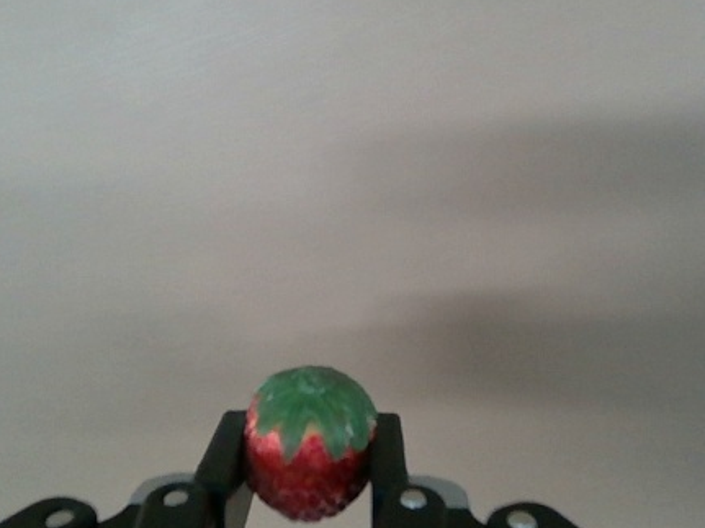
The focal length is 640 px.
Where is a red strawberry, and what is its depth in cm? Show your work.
Location: (309, 414)
Edges: (310, 366), (310, 520)
Apparent size = 520 - 366 = 154 px
Physical size ≈ 3.2 cm
Distance = focal length * physical size / apparent size = 640 * 3.2 / 154 = 13.3 cm
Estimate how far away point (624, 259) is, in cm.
22.7
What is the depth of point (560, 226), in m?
0.227
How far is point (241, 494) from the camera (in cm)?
14.3
